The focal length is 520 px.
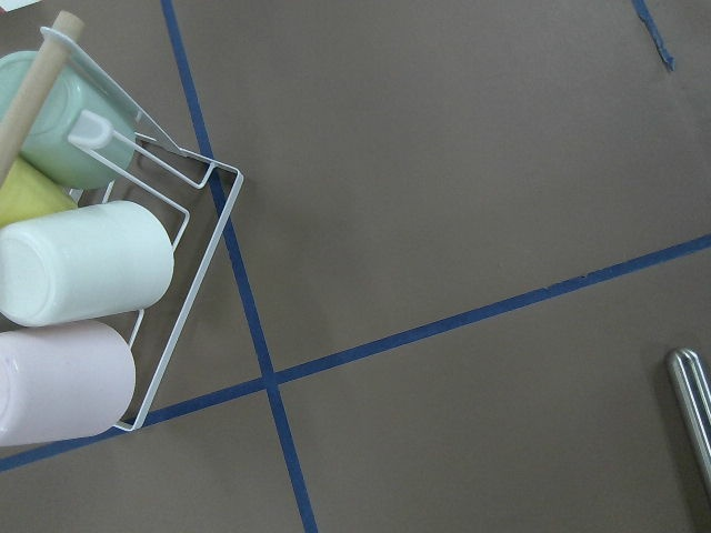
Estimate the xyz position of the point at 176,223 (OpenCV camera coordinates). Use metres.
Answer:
(-0.153, -0.039, 0.439)

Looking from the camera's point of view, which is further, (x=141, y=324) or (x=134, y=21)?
(x=134, y=21)

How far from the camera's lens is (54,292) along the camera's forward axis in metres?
0.28

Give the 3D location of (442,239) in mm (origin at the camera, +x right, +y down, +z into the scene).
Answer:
(71, -25, 426)

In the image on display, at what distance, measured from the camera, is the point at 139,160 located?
451 mm

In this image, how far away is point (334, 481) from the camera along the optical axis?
401mm

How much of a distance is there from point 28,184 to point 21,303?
0.250 feet

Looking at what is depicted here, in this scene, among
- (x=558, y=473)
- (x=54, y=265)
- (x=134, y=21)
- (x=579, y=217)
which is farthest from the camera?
(x=134, y=21)

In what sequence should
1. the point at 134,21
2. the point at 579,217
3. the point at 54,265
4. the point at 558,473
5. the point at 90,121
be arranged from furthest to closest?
1. the point at 134,21
2. the point at 579,217
3. the point at 558,473
4. the point at 90,121
5. the point at 54,265

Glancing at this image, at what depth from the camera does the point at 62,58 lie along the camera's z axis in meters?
0.29

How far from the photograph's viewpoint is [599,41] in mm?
447

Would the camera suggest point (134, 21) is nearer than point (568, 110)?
No

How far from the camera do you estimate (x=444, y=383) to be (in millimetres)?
408

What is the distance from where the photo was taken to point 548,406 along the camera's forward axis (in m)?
0.40

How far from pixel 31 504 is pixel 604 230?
511 millimetres

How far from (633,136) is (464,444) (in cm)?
29.1

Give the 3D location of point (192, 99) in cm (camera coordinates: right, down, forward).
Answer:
(-14.5, -15.1, 45.7)

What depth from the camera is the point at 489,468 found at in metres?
0.40

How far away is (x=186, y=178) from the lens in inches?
16.22

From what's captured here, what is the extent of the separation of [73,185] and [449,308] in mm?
292

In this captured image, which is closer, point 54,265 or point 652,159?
point 54,265

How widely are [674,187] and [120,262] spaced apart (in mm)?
423

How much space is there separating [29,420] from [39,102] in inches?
6.78
